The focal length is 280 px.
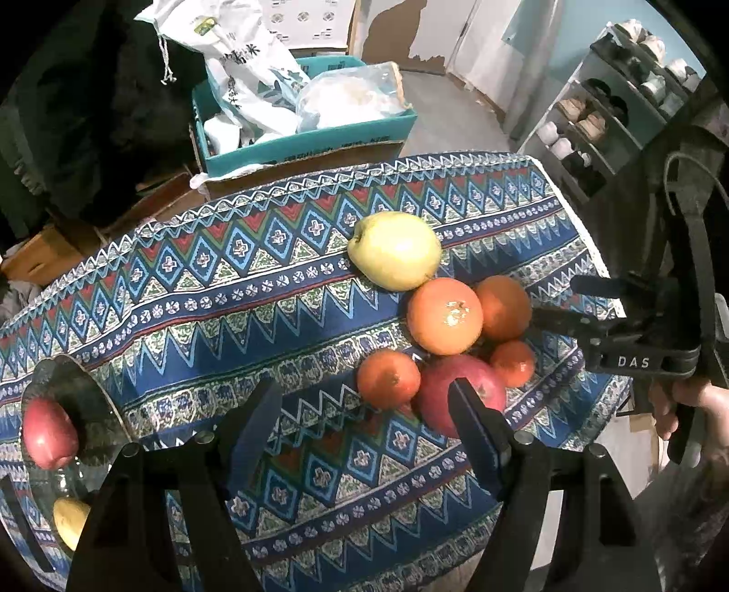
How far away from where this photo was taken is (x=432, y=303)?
0.702ft

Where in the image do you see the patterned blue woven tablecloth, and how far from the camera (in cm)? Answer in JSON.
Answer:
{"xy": [192, 292], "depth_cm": 20.5}

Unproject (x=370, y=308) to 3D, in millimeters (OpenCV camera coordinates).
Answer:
(7, 1, 252)

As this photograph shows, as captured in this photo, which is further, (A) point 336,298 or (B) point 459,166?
(B) point 459,166

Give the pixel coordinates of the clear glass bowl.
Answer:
(87, 401)

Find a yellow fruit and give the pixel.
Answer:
(71, 519)

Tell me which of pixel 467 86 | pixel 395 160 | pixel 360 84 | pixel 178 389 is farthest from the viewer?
pixel 467 86

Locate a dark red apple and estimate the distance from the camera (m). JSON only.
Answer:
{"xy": [438, 396], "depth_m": 0.192}

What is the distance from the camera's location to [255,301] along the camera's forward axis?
225mm

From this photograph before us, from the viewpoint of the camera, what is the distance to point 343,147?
38.3 cm

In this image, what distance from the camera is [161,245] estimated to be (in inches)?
7.95

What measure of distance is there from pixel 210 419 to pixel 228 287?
0.11 metres

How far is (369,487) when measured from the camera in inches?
7.53

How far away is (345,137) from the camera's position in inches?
14.33

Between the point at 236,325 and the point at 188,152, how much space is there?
521mm

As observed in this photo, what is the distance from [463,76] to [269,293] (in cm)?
182.3

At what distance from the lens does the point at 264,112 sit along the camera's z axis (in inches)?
13.14

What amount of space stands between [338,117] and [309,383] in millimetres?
389

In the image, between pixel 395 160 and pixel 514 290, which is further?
pixel 395 160

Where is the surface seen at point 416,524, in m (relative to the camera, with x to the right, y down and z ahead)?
(0.045, 0.182, 0.179)

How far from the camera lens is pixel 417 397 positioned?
0.21 m
